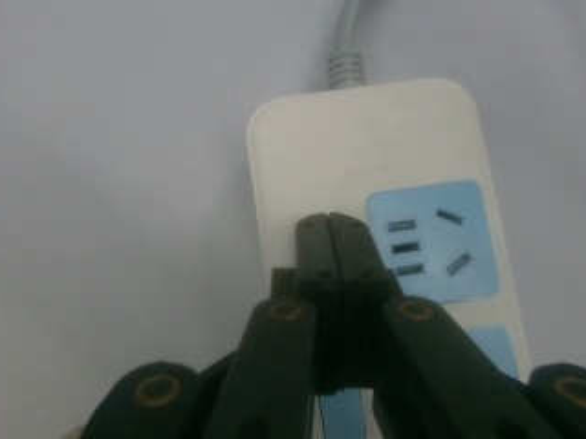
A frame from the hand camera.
Measure the straight-line distance from the blue socket at pixel 429,240 to the white power strip at pixel 372,183. Measure in centimeters.
Answer: about 2.3 centimetres
From the camera's point of view, how much farther is the point at 169,103 than the blue socket at pixel 429,240, in centimeters?
Answer: about 3.4 centimetres
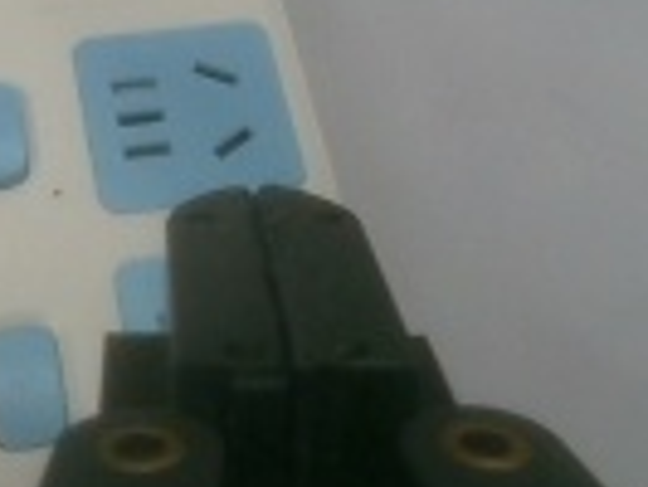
Measure the straight-line distance from the power strip at pixel 104,109 to the point at 168,163. Measure in centimeters.
Answer: about 1.4 centimetres
From the camera's point of view, how much farther is the power strip at pixel 104,109 than the point at 416,411, in centimeters?
Answer: about 8.7 centimetres
